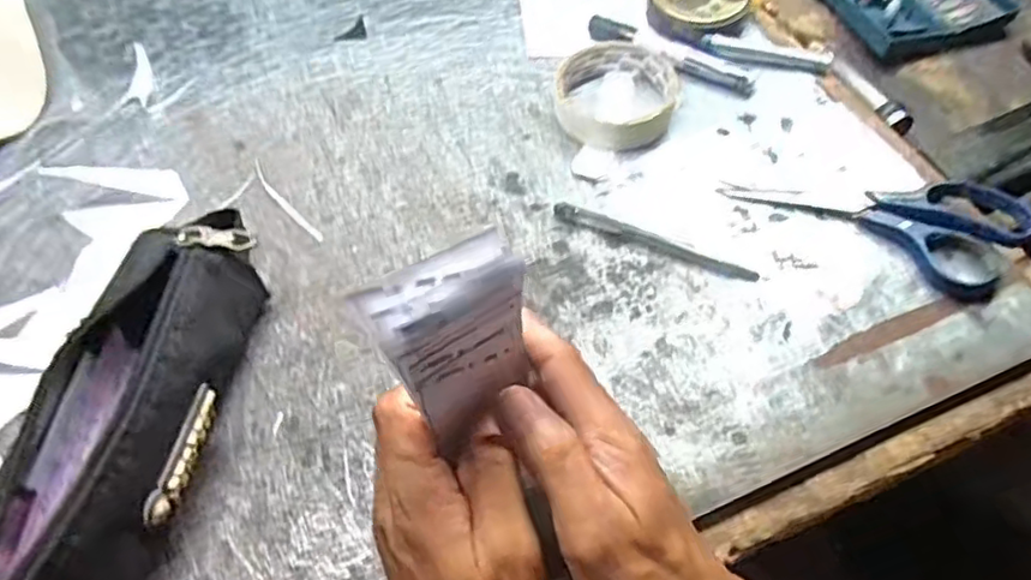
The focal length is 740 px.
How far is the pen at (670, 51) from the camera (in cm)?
54.5
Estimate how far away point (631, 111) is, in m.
0.508
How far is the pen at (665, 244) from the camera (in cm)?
46.0
